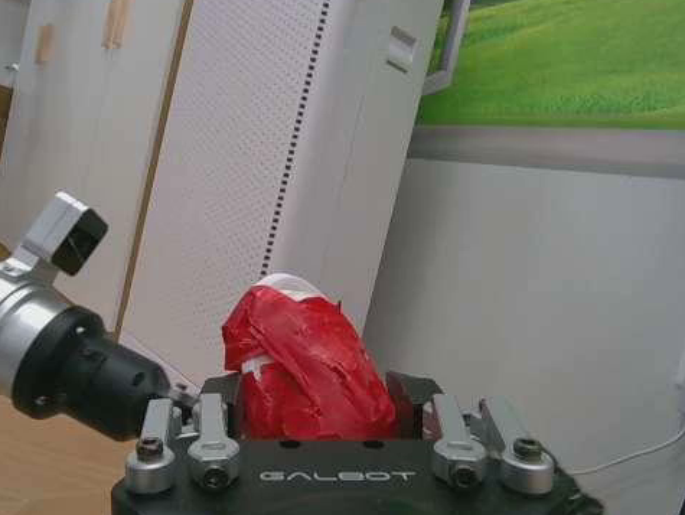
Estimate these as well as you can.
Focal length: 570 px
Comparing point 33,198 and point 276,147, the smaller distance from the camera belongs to point 276,147.
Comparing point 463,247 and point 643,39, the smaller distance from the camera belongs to point 643,39.
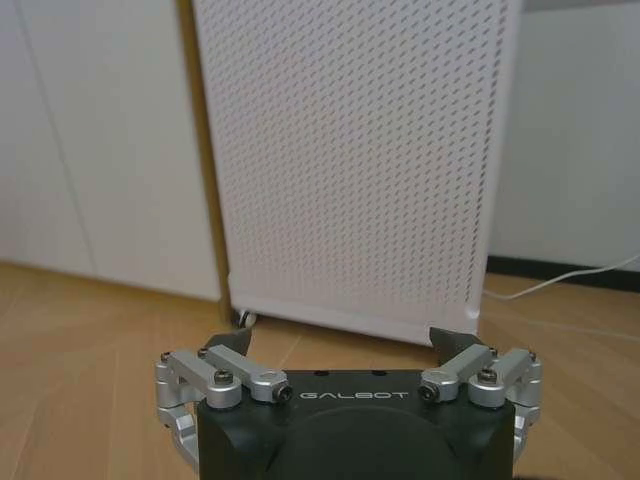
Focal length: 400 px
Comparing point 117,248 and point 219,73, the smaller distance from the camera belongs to point 219,73.
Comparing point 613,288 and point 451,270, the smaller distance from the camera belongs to point 451,270.
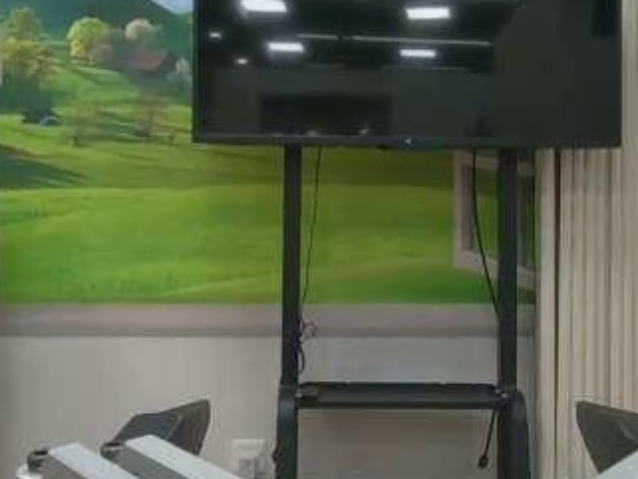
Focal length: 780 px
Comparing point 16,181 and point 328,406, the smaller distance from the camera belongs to point 328,406.
